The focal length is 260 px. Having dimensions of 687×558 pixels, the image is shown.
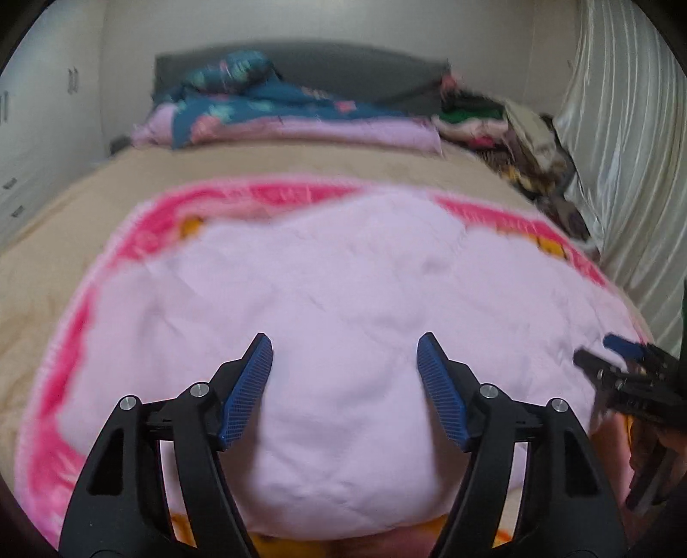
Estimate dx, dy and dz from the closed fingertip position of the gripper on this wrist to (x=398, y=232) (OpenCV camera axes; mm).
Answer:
(49, -70, 97)

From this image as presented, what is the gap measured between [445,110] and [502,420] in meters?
1.978

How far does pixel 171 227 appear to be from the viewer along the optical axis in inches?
14.33

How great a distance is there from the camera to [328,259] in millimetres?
195

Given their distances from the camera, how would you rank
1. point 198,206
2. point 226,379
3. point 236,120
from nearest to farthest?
point 226,379
point 198,206
point 236,120

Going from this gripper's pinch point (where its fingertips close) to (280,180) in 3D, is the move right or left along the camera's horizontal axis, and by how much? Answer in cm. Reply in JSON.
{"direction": "left", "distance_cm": 14.0}

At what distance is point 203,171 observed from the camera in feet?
2.220

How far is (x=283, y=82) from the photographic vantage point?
4.487 ft

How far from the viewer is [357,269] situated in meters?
0.187

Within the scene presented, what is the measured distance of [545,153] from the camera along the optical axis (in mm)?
1184

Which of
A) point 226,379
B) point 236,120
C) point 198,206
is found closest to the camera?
point 226,379

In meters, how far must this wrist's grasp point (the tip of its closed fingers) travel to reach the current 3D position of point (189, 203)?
0.438

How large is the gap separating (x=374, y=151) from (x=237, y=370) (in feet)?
3.412

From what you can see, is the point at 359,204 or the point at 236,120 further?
the point at 236,120

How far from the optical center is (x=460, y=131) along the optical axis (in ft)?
4.487

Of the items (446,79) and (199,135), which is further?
(446,79)

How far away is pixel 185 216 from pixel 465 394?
1.524ft

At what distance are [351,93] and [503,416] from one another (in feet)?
6.187

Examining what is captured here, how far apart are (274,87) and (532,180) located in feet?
5.472

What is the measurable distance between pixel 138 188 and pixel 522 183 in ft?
6.423

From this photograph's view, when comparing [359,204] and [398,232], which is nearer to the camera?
[398,232]

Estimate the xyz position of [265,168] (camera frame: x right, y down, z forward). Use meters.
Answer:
(-0.224, -0.300, 0.699)

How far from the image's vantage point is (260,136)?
0.917 metres

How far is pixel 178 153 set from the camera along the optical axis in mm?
862

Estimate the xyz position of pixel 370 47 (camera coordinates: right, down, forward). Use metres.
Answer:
(0.203, -1.662, 1.407)

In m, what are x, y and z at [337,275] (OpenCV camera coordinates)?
(-0.004, 0.002, 0.181)

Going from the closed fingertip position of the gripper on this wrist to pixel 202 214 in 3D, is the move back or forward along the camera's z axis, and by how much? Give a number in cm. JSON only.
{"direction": "forward", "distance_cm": 27.4}
